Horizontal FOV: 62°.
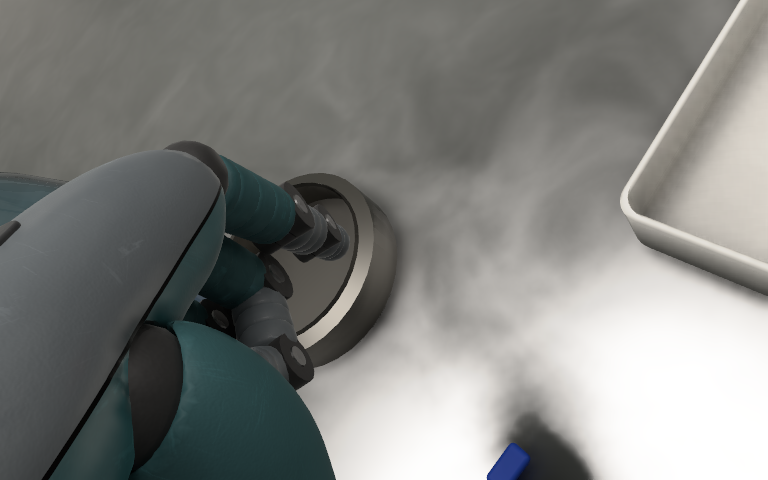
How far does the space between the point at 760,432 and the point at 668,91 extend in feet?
0.47

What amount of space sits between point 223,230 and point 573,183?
0.19 meters

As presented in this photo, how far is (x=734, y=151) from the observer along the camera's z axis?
24.6 centimetres

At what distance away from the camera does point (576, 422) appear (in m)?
0.24

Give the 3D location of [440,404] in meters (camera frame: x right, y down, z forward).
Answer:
(0.024, 0.070, 0.271)

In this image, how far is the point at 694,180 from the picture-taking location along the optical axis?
249mm

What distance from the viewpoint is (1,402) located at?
0.07m

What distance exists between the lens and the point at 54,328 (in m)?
0.08

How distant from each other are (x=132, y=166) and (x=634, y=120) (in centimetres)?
22.4

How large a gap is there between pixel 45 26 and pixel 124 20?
16.3cm

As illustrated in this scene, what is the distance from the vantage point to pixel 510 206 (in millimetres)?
292

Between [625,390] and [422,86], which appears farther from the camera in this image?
[422,86]

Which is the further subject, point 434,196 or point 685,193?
point 434,196

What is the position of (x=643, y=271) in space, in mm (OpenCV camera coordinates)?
(101, 12, 248)

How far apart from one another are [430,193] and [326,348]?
92mm

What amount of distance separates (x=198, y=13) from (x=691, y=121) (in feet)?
1.34

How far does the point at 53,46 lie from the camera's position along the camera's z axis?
655 millimetres

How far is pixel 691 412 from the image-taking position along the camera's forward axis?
220 millimetres

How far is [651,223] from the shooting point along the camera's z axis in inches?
8.79

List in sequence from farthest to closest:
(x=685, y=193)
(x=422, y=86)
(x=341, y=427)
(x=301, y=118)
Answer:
(x=301, y=118), (x=422, y=86), (x=341, y=427), (x=685, y=193)

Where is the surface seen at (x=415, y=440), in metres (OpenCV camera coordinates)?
(0.013, 0.085, 0.270)

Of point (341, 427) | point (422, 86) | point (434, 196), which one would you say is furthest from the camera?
point (422, 86)

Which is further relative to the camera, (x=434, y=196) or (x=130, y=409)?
(x=434, y=196)
